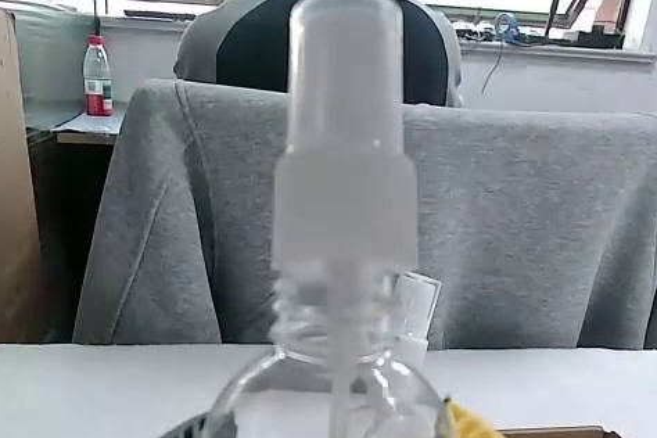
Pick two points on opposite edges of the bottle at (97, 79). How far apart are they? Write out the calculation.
Actual size ≈ 16.7 cm
Opposite edges: (94, 35), (100, 115)
Apparent size = √((100 - 94)² + (115 - 35)²) = 80 px
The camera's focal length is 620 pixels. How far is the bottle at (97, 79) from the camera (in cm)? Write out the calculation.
Depth = focal length × actual size / apparent size = 620 × 16.7 / 80 = 129.4 cm
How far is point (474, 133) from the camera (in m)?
0.439
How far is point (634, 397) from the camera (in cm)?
45.1
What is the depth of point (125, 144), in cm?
46.2
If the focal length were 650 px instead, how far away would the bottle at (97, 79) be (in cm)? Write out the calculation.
Depth = focal length × actual size / apparent size = 650 × 16.7 / 80 = 135.7 cm
